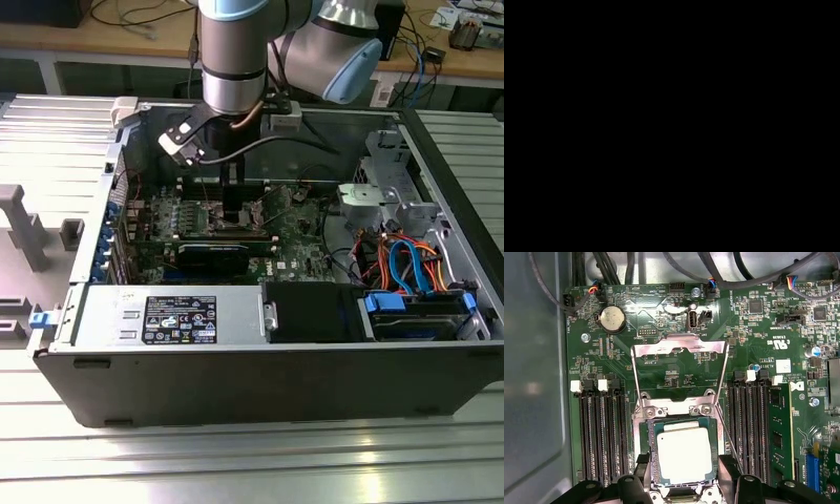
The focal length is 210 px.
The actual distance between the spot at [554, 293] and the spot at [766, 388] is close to 18.5 cm.
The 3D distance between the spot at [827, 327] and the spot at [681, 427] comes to 15.6 cm.
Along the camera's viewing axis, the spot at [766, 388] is 17.1 cm out.
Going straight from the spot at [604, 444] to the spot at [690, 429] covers 7.2 cm.
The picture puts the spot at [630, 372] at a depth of 17.4 cm.
